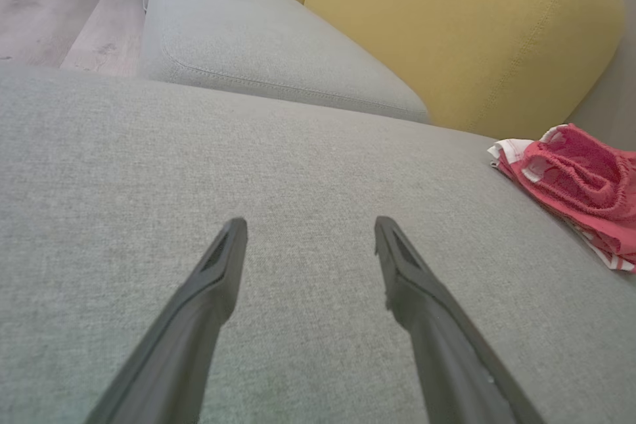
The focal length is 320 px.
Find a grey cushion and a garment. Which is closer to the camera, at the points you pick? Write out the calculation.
Grey cushion: at (73, 176), depth ≈ 15.9 cm
Garment: at (593, 183), depth ≈ 29.1 cm
Compare the depths: 15.9 < 29.1
Answer: grey cushion
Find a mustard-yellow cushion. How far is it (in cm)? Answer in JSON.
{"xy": [491, 25], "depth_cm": 62.8}
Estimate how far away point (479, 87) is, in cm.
65.7
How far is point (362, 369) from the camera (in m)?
0.130
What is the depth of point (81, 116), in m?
0.202
